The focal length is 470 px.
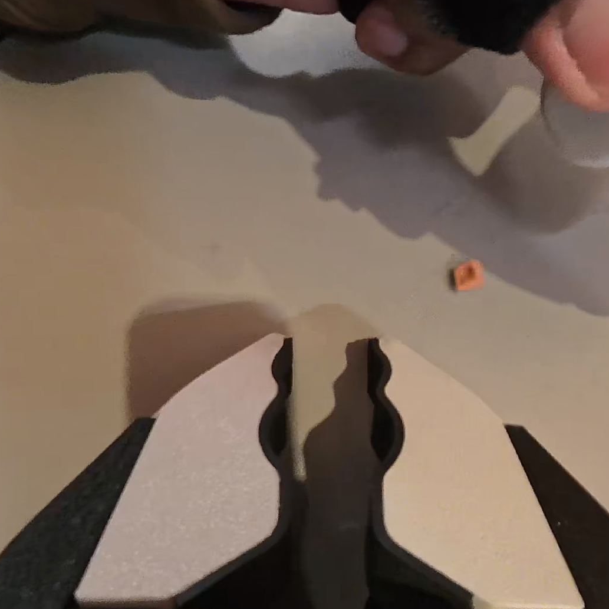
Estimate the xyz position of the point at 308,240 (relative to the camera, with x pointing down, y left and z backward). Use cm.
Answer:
(-1.9, -0.2, -16.1)

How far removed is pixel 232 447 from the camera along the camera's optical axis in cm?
8.6

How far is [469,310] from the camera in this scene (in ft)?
0.50

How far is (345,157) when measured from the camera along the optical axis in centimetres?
17.1

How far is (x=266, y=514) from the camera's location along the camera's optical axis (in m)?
0.07

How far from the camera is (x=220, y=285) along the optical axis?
0.16 meters

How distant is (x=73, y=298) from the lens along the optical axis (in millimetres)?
155

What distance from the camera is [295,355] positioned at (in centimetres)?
14.8

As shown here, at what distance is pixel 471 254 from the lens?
158 millimetres

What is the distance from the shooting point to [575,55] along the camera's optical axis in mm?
75
